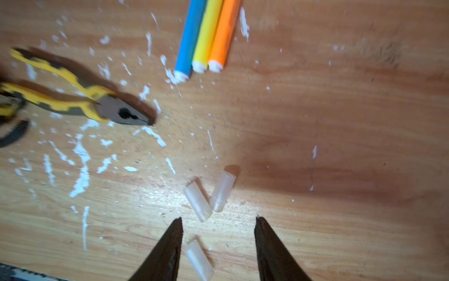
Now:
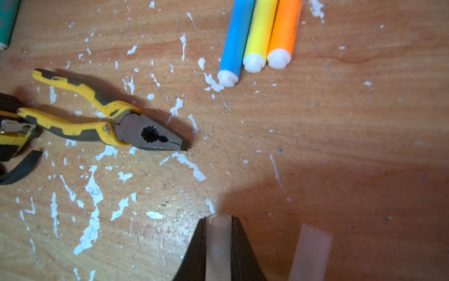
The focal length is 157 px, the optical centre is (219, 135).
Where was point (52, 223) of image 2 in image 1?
[48, 177]
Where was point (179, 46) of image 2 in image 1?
[145, 43]
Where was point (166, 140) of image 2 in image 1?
[137, 118]
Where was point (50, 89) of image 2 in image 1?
[28, 66]
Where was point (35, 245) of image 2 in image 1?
[36, 193]
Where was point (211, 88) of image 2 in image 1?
[170, 80]
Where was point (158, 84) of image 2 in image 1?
[129, 73]
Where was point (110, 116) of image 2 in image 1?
[91, 97]
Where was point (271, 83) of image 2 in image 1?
[211, 81]
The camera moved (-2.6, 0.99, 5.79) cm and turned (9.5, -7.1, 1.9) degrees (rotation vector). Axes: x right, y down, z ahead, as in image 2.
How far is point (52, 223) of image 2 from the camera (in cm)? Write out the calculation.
In image 1: (48, 177)
Lens distortion: small, but non-square pixels can throw off triangulation
Depth: about 14.4 cm
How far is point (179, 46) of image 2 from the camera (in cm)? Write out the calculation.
In image 1: (145, 43)
Lens distortion: small, but non-square pixels can throw off triangulation
Depth: about 13.5 cm
